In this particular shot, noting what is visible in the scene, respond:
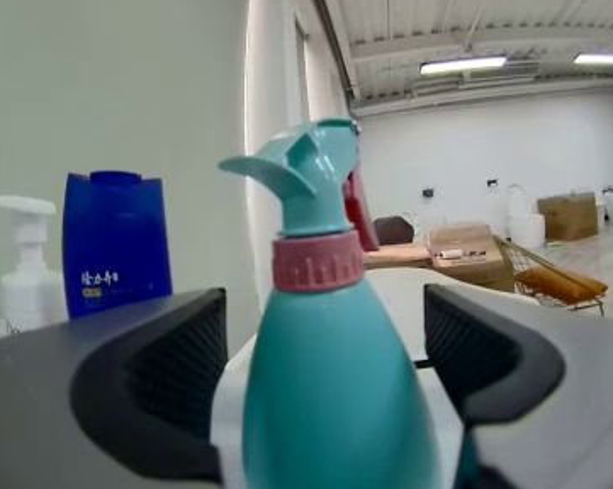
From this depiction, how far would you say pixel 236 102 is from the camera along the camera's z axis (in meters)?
0.905

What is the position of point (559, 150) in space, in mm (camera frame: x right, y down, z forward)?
(4064, -1209, 2836)

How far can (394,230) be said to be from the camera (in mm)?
2257

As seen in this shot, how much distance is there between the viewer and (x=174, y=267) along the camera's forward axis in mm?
634

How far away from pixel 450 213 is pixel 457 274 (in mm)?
2473

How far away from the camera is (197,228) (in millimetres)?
723

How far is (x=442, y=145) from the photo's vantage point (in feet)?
11.192

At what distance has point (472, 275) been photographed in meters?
1.495

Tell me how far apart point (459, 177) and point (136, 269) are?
4209 mm

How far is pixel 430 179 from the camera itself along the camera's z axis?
11.702 ft

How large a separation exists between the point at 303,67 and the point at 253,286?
1.710 meters

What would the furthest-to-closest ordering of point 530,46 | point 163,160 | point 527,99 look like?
point 527,99
point 530,46
point 163,160

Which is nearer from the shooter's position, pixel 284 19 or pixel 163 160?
pixel 163 160

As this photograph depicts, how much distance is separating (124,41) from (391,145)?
3849mm

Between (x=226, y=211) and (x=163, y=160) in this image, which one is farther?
(x=226, y=211)

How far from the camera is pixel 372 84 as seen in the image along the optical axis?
3.205 m

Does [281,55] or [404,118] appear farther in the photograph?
[404,118]

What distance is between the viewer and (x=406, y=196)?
371.5 centimetres

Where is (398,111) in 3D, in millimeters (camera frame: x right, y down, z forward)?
(1464, -2052, 3499)

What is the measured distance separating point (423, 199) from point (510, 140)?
68.01 inches

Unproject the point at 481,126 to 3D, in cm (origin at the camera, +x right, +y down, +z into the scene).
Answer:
(274.4, -168.8, 316.7)

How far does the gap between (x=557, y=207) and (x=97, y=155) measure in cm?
454.0

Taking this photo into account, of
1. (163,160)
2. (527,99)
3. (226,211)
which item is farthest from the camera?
(527,99)
